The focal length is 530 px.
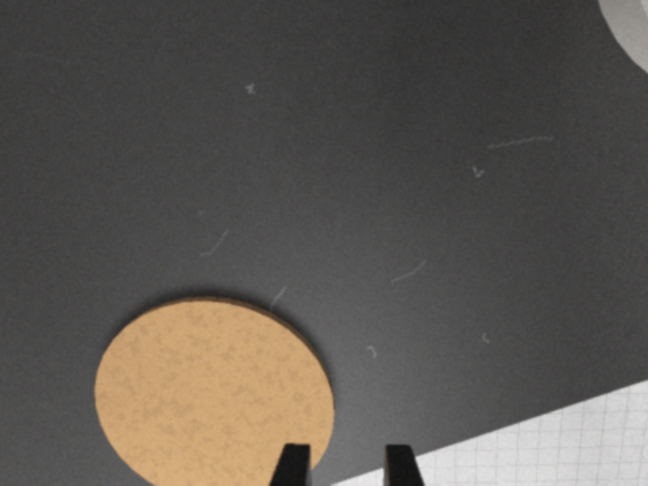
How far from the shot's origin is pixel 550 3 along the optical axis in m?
0.154

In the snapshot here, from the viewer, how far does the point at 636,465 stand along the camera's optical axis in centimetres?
20.4

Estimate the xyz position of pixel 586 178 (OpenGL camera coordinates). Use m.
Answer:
(0.085, 0.021, -0.169)

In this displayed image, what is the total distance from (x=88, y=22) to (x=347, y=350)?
13.7 cm

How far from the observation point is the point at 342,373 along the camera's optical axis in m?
0.200

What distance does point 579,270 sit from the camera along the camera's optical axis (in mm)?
179

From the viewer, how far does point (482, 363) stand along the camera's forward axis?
0.194 m

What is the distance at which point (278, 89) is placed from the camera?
168 mm

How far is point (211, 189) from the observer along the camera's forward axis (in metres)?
0.180

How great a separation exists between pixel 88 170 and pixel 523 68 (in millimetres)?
144

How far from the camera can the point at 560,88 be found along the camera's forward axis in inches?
6.33

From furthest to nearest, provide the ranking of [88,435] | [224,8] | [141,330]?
[88,435]
[141,330]
[224,8]

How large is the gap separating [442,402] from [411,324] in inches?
1.40

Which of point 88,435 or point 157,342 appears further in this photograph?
point 88,435

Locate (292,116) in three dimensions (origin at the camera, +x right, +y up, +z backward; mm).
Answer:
(-10, 40, -170)

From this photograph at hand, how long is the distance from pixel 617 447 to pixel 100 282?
205 millimetres

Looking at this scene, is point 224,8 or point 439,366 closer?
point 224,8
